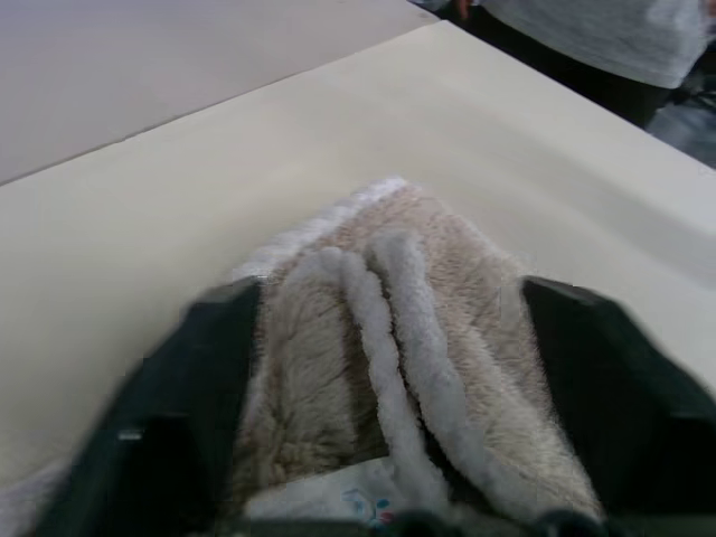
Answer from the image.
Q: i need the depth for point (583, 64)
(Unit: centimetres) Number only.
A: 66.8
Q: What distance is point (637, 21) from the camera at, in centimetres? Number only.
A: 62.5
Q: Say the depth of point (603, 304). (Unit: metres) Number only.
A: 0.079
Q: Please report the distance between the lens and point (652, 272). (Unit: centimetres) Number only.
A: 28.1
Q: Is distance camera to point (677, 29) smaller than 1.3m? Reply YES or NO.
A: YES
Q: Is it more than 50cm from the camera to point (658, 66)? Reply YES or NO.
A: YES
